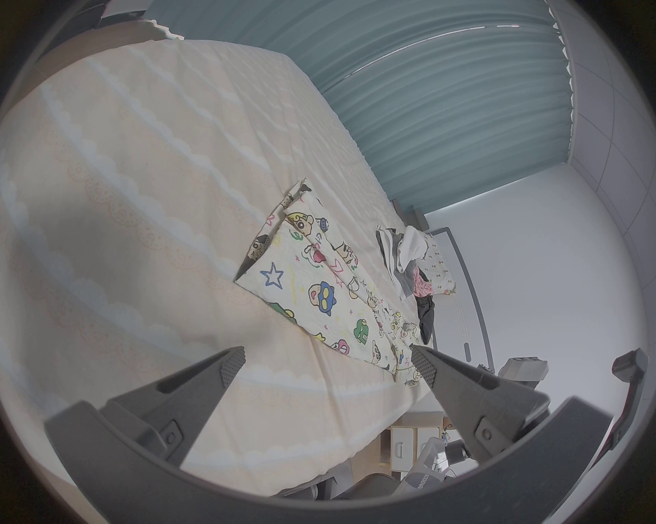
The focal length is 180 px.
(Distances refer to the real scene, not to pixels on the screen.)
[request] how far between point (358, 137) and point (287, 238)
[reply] approximately 148.0 cm
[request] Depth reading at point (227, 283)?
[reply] approximately 14.1 cm
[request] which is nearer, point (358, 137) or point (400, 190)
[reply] point (358, 137)
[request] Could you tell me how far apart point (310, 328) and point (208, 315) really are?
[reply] approximately 10.8 cm
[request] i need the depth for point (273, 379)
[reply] approximately 14.3 cm
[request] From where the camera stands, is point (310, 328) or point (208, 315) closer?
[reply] point (208, 315)
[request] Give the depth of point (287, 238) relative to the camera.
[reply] approximately 19.6 cm
